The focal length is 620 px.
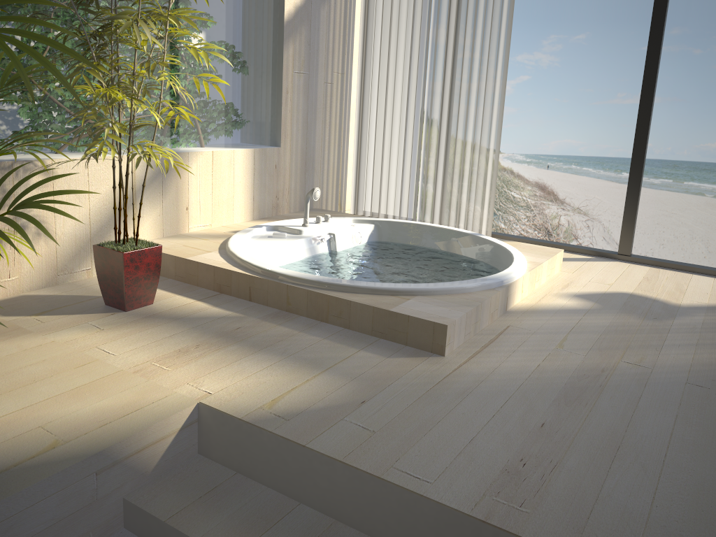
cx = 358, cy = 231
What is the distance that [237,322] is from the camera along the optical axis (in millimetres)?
2550

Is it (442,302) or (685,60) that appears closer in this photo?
(442,302)

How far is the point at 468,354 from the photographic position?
2347 millimetres

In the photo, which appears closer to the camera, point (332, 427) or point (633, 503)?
point (633, 503)

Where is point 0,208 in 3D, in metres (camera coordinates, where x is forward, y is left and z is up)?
(1.42, 0.82, 0.05)

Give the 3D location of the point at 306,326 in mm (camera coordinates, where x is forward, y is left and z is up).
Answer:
(2545, 211, -393)

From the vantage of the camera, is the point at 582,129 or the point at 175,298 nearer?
the point at 175,298

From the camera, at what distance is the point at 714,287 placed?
348 centimetres

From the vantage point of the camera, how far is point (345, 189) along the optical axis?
4906mm

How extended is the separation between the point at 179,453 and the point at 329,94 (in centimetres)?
317

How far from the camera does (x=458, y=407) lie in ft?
6.33

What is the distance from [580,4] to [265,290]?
12.4 m

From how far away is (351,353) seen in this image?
7.55 ft

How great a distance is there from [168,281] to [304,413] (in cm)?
146

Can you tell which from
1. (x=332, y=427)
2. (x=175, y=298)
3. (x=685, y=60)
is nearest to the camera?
(x=332, y=427)

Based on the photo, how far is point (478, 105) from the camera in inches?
167

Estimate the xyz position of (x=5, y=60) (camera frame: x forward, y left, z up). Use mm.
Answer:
(2616, 1491, 722)

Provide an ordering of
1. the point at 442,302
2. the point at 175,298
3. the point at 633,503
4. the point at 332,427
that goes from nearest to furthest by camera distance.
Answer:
the point at 633,503, the point at 332,427, the point at 442,302, the point at 175,298

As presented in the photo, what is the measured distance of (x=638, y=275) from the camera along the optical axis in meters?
3.66

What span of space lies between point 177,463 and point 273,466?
320 mm

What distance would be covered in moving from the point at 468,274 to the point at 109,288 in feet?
6.01

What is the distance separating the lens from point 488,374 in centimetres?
218

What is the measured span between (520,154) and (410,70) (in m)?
9.82
